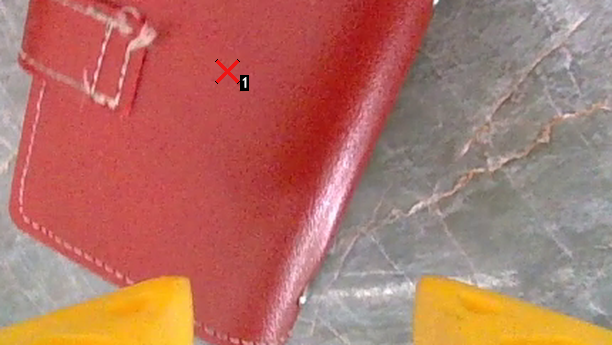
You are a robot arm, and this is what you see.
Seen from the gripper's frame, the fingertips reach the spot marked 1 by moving 1.5 cm left, 2.8 cm up and 3.2 cm forward.
